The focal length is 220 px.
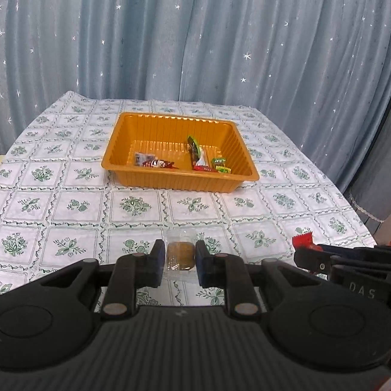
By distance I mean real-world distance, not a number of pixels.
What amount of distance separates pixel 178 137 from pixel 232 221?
253mm

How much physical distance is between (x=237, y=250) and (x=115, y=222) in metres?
0.198

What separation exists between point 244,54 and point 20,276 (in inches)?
37.09

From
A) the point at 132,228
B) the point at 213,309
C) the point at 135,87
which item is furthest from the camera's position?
the point at 135,87

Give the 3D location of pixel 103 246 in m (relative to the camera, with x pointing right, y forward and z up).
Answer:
(-0.134, 0.302, -0.075)

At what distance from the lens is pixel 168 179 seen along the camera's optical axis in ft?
1.275

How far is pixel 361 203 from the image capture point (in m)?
1.140

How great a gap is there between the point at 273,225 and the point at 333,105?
1068mm

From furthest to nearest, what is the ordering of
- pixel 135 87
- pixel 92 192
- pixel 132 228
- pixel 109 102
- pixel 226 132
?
pixel 135 87
pixel 109 102
pixel 226 132
pixel 92 192
pixel 132 228

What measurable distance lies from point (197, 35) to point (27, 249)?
79.9 centimetres

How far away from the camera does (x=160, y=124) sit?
501 mm

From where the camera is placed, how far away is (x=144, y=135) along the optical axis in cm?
51.1

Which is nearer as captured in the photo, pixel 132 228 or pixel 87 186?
pixel 132 228

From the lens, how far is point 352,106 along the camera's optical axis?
1011 mm

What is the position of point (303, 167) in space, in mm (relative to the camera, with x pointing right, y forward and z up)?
(296, 561, 75)

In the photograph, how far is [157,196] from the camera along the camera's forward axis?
0.401 m

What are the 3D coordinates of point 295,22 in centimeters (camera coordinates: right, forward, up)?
(45.8, 69.1, 74.8)

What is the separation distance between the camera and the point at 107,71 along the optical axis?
703mm

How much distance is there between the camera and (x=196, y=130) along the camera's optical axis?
1.707ft

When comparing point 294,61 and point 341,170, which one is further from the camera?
point 341,170

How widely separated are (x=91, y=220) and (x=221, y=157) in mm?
324

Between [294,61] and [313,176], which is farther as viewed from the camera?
[294,61]

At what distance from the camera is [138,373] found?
0.037 meters
